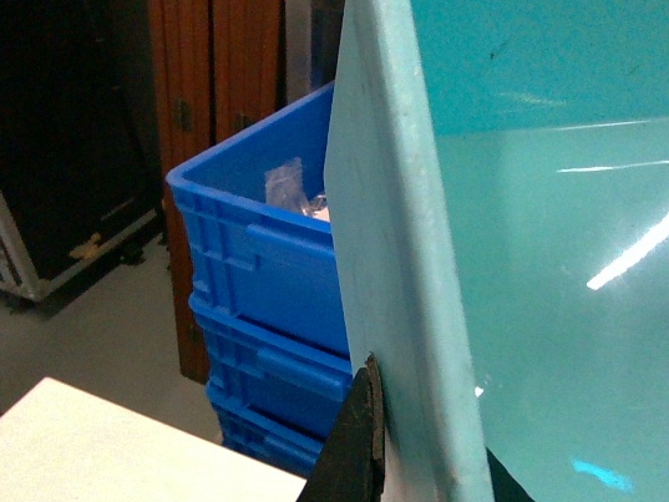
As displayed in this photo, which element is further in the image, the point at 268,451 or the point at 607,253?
the point at 268,451

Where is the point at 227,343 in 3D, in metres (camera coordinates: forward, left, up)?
(0.559, 0.119, -0.103)

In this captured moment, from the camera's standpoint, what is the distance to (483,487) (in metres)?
0.059

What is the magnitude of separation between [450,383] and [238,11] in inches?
35.47

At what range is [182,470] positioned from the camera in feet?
1.553

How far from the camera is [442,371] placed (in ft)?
0.204

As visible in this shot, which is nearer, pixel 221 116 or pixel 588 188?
pixel 588 188

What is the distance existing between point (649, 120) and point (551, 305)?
0.075 metres

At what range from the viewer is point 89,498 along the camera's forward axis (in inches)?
17.91

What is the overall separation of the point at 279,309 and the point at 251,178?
0.178 meters

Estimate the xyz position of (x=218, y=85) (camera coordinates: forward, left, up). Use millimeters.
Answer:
(913, 205, 293)

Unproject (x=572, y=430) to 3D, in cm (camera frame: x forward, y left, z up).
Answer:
(15.4, -7.4, -5.6)

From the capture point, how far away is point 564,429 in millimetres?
154

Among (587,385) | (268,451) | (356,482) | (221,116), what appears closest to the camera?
(356,482)

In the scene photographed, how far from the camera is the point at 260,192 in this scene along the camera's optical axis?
62.7 centimetres

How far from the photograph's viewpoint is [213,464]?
474 mm

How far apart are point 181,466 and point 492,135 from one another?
442 millimetres

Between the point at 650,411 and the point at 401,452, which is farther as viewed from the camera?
the point at 650,411

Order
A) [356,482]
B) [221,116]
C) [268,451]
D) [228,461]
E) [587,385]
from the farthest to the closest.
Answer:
[221,116]
[268,451]
[228,461]
[587,385]
[356,482]

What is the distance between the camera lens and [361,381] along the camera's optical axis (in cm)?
9.1

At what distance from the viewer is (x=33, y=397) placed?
543mm

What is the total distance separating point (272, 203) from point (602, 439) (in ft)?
1.700

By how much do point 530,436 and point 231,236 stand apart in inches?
14.57
